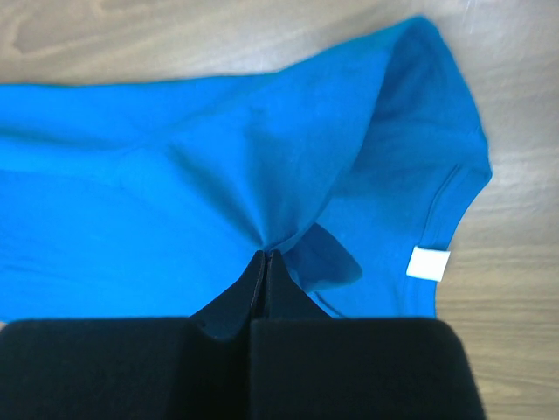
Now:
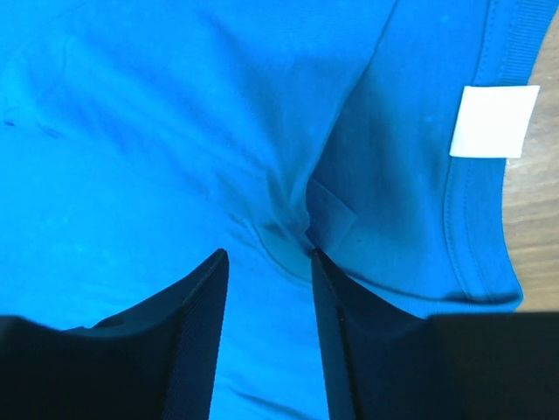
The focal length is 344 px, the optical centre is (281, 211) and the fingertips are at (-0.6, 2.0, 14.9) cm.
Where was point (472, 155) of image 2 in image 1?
[416, 278]
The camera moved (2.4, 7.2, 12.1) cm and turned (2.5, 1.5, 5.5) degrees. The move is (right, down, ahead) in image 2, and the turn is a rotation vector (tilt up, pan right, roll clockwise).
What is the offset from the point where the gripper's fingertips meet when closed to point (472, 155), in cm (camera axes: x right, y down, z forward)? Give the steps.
Match in image 1: (416, 278)
Lens distortion: small
Corrected for the turn = (416, 278) rotated by (-2.5, -1.5, -5.5) degrees = (413, 280)
Parallax in y = 280 − 155 = 125 px
Pixels from centre = 280 − 211 = 69 px
Depth = (focal length × move down − pixels from centre × move ahead) ÷ parallax = (344 × 7.2 − 69 × 12.1) ÷ 125 = (2476.8 − 834.9) ÷ 125 = 1641.9 ÷ 125 = 13.1 cm
Right of the camera = (x − centre x) × depth ÷ focal length = (472 − 281) × 13.1 ÷ 344 = 7.3 cm
Down from the camera = (y − centre y) × depth ÷ focal length = (155 − 211) × 13.1 ÷ 344 = -2.1 cm
Offset = (right, down, depth) − fingertips = (7.3, -2.1, 13.1) − (-0.6, 2.0, 14.9) = (7.9, -4.1, -1.8) cm
If I closed now, would that point be between the fingertips? no
